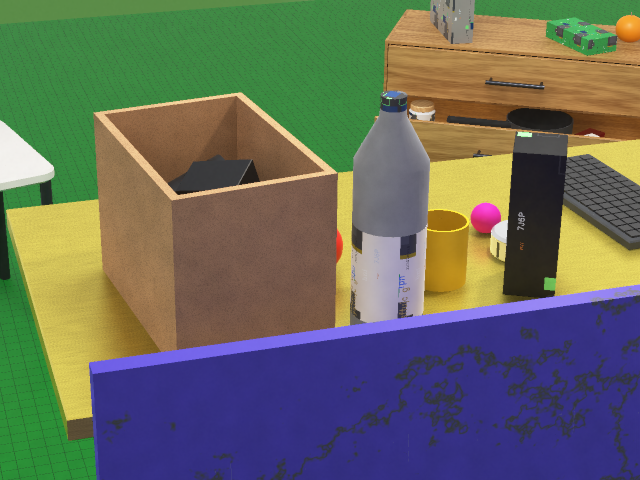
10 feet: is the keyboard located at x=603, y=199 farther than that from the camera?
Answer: No
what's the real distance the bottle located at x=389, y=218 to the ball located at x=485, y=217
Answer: Taking depth into account, the bottle located at x=389, y=218 and the ball located at x=485, y=217 are 1.3 feet apart.
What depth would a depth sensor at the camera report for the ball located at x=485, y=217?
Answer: Relative to the camera, the ball located at x=485, y=217 sits at a depth of 6.6 feet.
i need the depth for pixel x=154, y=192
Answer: From where the picture was taken, pixel x=154, y=192 is about 5.4 feet away.
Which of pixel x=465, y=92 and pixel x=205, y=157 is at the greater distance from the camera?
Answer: Out of pixel x=465, y=92 and pixel x=205, y=157, the one further from the camera is pixel x=465, y=92.
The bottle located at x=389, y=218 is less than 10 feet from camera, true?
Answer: Yes
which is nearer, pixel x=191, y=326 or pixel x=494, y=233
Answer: Of pixel x=191, y=326 and pixel x=494, y=233, the one in front from the camera's view is pixel x=191, y=326.
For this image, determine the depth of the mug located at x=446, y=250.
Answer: Along the camera's viewing axis, the mug located at x=446, y=250 is 6.0 feet out.
